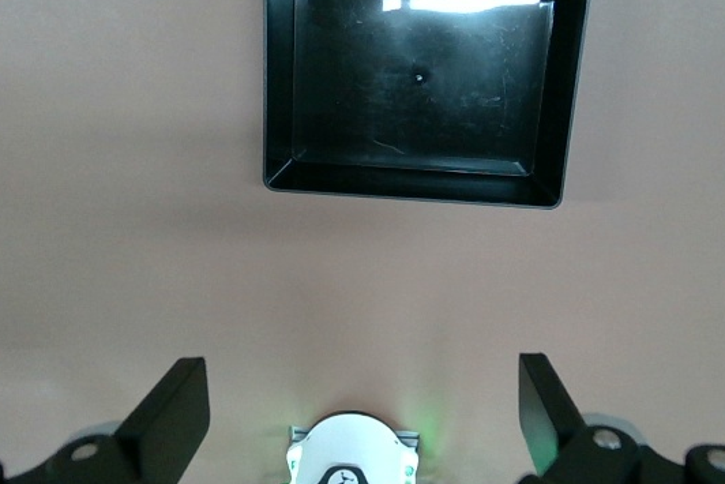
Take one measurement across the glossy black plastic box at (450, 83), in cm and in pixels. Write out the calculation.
True size ≈ 32.9 cm
Endpoints: (266, 71), (573, 91)
Size in the image = √((573 - 266)² + (91 - 71)²) = 308 px
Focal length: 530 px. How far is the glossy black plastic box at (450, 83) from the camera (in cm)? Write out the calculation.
Depth = focal length · true size / size in the image = 530 · 32.9 / 308 = 56.6 cm
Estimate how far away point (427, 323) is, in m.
0.707
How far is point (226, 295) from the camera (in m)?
0.707
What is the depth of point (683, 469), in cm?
10.0
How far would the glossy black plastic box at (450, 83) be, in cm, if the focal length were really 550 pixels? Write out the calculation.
Depth = focal length · true size / size in the image = 550 · 32.9 / 308 = 58.8 cm
